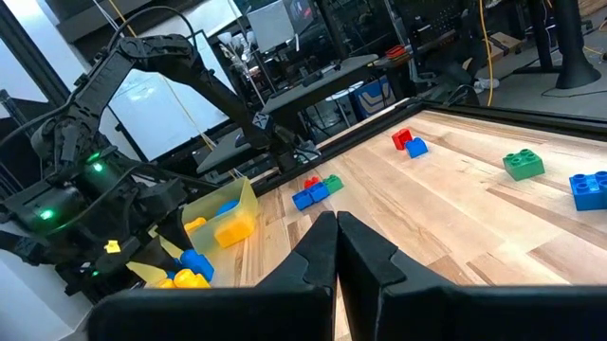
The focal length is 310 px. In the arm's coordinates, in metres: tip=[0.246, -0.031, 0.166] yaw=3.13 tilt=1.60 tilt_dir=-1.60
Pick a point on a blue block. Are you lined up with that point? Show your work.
Blue block: pixel (589, 185)
Going straight down, the gripper lands: below the image
Offset right in the image: about 0.207 m
Offset up in the image: about 0.171 m
Image right, in the arm's axes = (cos(yaw), sin(yaw)) = (cos(3.13), sin(3.13)) = (-1.000, 0.012)
Image up, in the arm's axes = (-sin(yaw), cos(yaw)) = (-0.012, -1.000)
Move = offset right * image right + offset up * image up = 0.207 * (-1.000, 0.012) + 0.171 * (-0.012, -1.000) = (-0.209, -0.169) m
Goal = tip + move = (0.246, -0.031) + (-0.209, -0.169) = (0.037, -0.200) m
Distance to move = sqrt((-0.209)^2 + (-0.169)^2) = 0.269 m
Lined up (within 0.02 m)? 0.269 >= 0.02, so no
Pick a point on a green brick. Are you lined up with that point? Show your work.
Green brick: pixel (524, 165)
Going straight down, the gripper lands: below the image
Offset right in the image: about 0.196 m
Offset up in the image: about 0.248 m
Image right, in the arm's axes = (cos(yaw), sin(yaw)) = (cos(3.13), sin(3.13)) = (-1.000, 0.012)
Image up, in the arm's axes = (-sin(yaw), cos(yaw)) = (-0.012, -1.000)
Move = offset right * image right + offset up * image up = 0.196 * (-1.000, 0.012) + 0.248 * (-0.012, -1.000) = (-0.199, -0.246) m
Goal = tip + move = (0.246, -0.031) + (-0.199, -0.246) = (0.047, -0.277) m
Distance to move = sqrt((-0.199)^2 + (-0.246)^2) = 0.316 m
Lined up (within 0.02 m)? 0.316 >= 0.02, so no
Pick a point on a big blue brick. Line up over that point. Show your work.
Big blue brick: pixel (194, 261)
Going straight down, the gripper lands: below the image
Offset right in the image: about -0.280 m
Offset up in the image: about 0.322 m
Image right, in the arm's axes = (cos(yaw), sin(yaw)) = (cos(3.13), sin(3.13)) = (-1.000, 0.012)
Image up, in the arm's axes = (-sin(yaw), cos(yaw)) = (-0.012, -1.000)
Move = offset right * image right + offset up * image up = -0.280 * (-1.000, 0.012) + 0.322 * (-0.012, -1.000) = (0.276, -0.325) m
Goal = tip + move = (0.246, -0.031) + (0.276, -0.325) = (0.522, -0.356) m
Distance to move = sqrt(0.276^2 + (-0.325)^2) = 0.426 m
Lined up already (within 0.02 m)? 0.426 >= 0.02, so no
